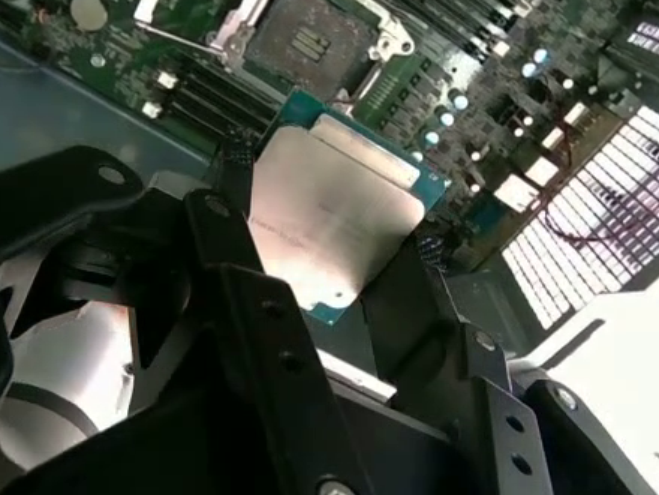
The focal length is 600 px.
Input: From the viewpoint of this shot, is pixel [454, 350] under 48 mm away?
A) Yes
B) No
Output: B)
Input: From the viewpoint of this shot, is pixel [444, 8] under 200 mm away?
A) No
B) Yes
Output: A)
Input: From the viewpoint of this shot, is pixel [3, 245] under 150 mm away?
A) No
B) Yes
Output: B)
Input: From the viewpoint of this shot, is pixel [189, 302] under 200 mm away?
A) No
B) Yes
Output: B)
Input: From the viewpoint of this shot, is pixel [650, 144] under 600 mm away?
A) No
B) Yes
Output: B)
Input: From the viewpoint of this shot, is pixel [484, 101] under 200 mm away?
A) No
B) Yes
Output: A)
